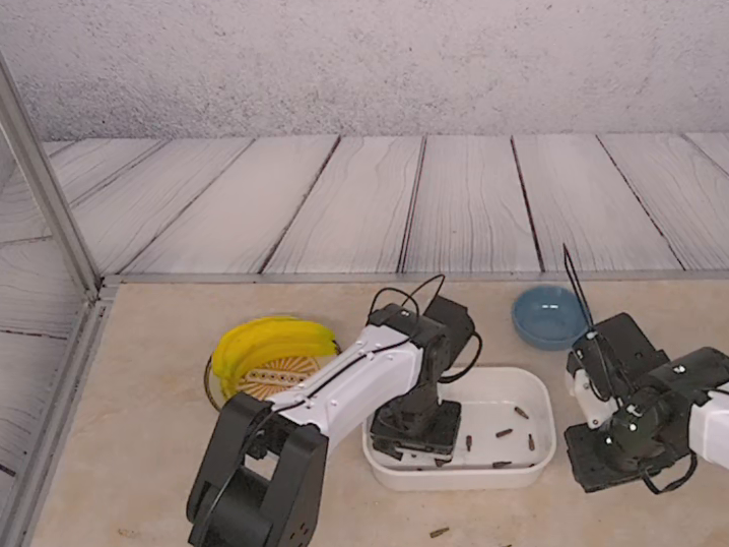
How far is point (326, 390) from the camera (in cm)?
65.7
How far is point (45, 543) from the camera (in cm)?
95.5
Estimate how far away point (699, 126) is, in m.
1.069
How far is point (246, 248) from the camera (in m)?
1.236
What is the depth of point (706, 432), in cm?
59.6
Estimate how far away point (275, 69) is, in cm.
100.6
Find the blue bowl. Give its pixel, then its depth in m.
(542, 316), 1.165 m
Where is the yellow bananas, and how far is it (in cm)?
(245, 345), 107.8 cm
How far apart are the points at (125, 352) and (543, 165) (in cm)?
68.2
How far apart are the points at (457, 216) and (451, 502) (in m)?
0.449
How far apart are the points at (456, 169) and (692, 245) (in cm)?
41.5
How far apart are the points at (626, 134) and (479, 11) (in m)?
0.284
